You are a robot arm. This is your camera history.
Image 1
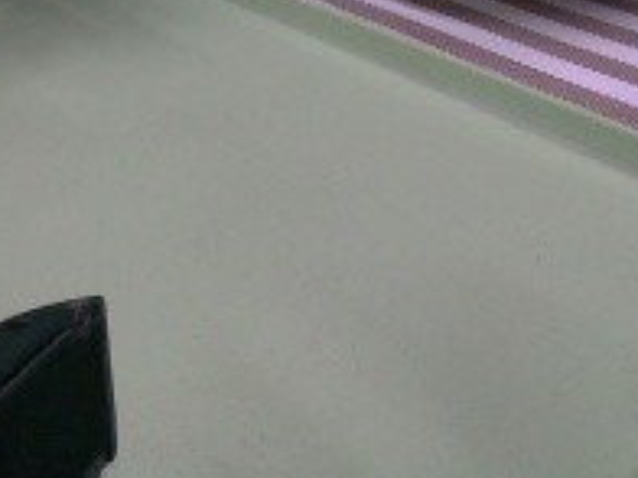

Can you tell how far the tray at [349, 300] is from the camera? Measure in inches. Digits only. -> 7
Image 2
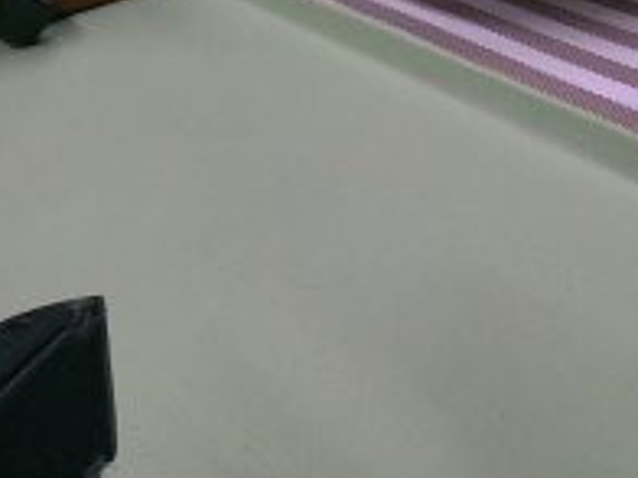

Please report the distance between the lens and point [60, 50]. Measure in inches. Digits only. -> 12
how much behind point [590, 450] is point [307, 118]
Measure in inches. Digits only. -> 4
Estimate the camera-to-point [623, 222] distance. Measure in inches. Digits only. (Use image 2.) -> 7
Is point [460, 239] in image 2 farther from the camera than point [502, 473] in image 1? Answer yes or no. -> yes
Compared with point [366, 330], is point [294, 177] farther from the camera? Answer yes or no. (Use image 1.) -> yes
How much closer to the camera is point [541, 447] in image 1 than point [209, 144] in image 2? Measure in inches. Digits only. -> 4
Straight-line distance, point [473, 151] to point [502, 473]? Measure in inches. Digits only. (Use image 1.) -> 4
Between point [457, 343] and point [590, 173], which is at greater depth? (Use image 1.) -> point [590, 173]
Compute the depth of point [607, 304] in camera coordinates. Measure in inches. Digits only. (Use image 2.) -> 7
